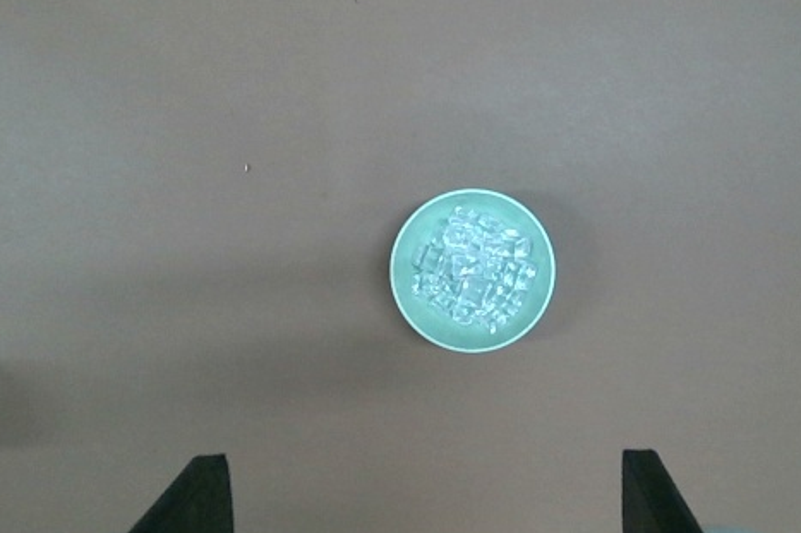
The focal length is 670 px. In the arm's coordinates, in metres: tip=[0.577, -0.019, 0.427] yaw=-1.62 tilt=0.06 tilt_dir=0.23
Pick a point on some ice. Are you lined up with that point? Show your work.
Ice: at (470, 264)
Going straight down, the gripper lands at: (462, 265)
Offset right in the image: about 0.007 m
Offset up in the image: about 0.000 m
Image right, in the arm's axes = (cos(yaw), sin(yaw)) = (cos(-1.62), sin(-1.62)) = (-0.049, -0.999)
Image up, in the arm's axes = (-sin(yaw), cos(yaw)) = (0.999, -0.049)
Move = offset right * image right + offset up * image up = 0.007 * (-0.049, -0.999) + 0.000 * (0.999, -0.049) = (0.000, -0.007) m
Target = tip + move = (0.577, -0.019) + (0.000, -0.007) = (0.577, -0.026) m
Length of the move = sqrt(0.000^2 + (-0.007)^2) = 0.007 m
Lined up (within 0.02 m)? 0.007 < 0.02, so yes
